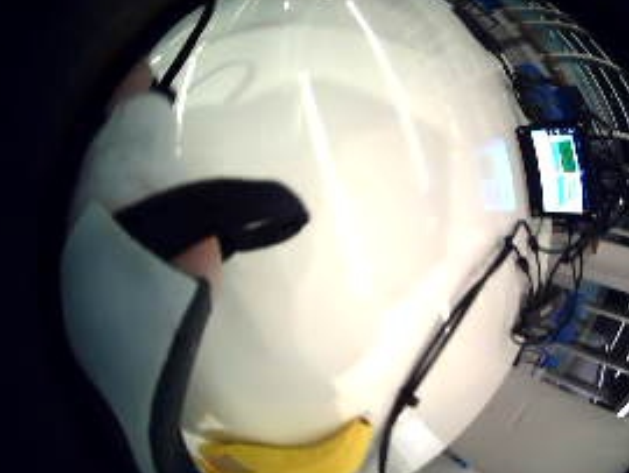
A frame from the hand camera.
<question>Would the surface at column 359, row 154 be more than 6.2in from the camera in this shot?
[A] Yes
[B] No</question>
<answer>[B]</answer>
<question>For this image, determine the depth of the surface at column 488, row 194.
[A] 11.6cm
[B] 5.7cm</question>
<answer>[A]</answer>
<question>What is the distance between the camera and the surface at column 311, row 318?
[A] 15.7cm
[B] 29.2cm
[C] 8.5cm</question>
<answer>[C]</answer>
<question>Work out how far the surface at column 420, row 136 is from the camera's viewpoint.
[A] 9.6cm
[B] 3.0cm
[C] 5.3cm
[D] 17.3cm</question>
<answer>[A]</answer>
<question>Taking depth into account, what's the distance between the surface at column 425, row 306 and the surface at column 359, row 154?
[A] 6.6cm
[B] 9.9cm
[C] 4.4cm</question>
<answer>[B]</answer>
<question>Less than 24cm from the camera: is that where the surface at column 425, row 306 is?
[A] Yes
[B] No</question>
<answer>[A]</answer>
